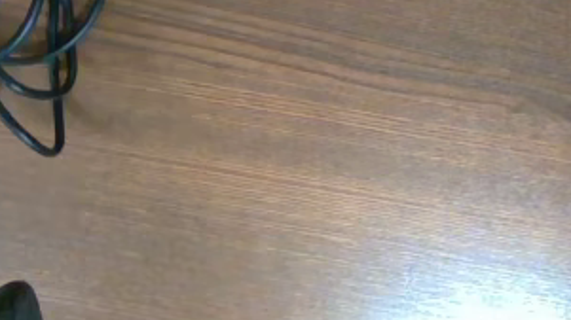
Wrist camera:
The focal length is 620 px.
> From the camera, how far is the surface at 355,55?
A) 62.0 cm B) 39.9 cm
B
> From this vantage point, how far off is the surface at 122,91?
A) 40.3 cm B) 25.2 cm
A
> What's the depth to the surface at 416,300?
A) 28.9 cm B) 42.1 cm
B
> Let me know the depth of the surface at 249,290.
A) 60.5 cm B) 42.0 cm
B
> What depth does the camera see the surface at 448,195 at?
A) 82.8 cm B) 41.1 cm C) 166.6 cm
B
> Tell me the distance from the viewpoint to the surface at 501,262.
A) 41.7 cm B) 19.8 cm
A
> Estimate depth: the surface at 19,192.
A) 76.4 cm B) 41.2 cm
B
